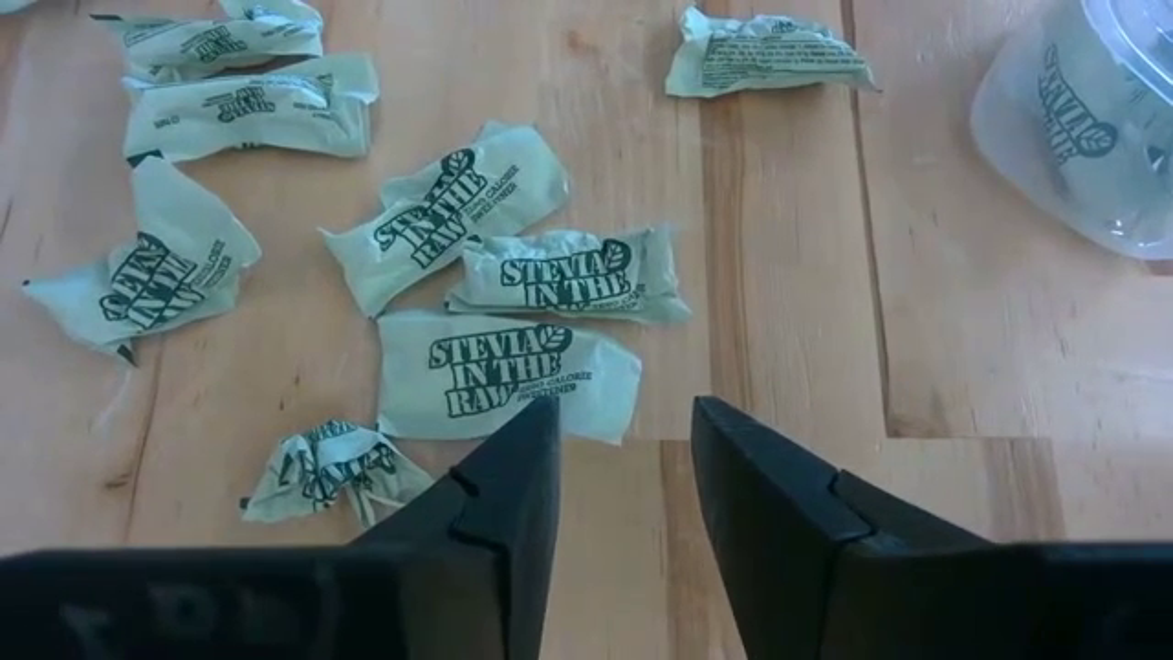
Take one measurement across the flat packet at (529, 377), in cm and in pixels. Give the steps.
Actual size: about 6.0 cm
Edges: (380, 374), (639, 380)
Size in pixels = sqrt((639 - 380)^2 + (380 - 374)^2) = 259 px
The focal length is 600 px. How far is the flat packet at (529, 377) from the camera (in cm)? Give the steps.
Depth = focal length * actual size / size in pixels = 600 * 6.0 / 259 = 13.9 cm
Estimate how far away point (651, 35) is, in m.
0.165
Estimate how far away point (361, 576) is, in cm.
3.3
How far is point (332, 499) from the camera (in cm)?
12.6
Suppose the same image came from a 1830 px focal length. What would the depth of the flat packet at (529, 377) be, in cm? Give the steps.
Depth = focal length * actual size / size in pixels = 1830 * 6.0 / 259 = 42.4 cm
